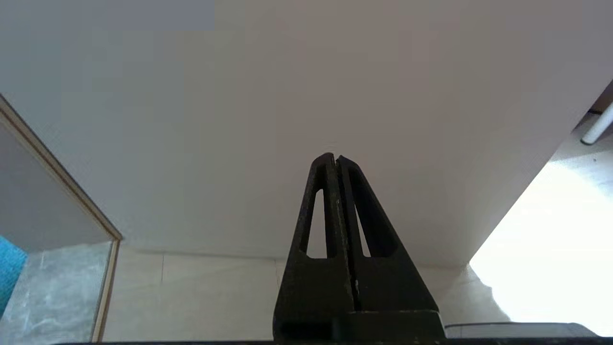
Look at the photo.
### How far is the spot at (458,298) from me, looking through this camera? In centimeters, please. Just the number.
80.8

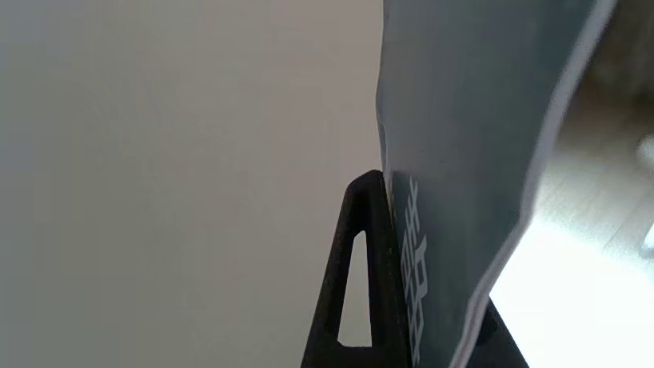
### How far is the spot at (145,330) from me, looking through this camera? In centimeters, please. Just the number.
38.9

